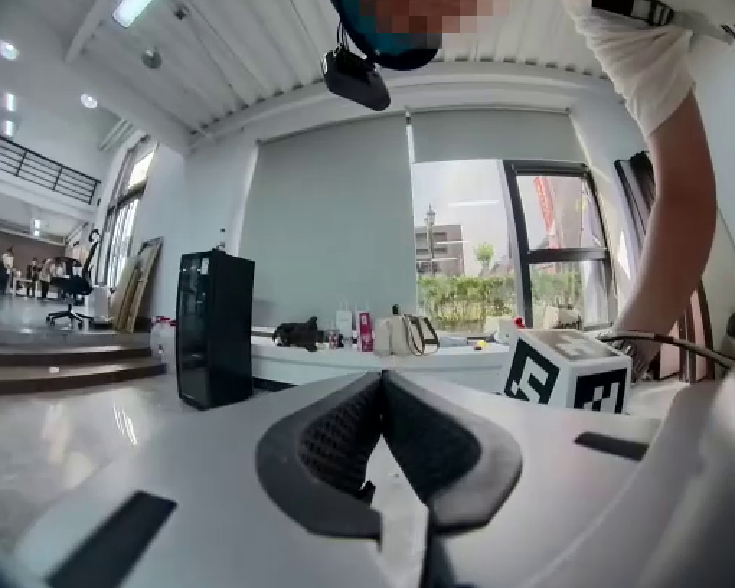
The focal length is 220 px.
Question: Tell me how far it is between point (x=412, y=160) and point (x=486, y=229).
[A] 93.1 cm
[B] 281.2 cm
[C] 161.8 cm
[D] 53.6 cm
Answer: A

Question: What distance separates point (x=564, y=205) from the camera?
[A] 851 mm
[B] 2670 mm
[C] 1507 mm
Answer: C

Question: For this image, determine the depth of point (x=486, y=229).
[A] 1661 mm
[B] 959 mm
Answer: A

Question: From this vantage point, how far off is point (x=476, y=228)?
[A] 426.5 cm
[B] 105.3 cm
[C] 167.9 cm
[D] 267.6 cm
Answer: C

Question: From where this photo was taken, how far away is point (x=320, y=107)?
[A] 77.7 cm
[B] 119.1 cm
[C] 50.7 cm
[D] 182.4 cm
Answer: D

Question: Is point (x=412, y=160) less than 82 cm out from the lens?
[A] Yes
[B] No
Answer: B

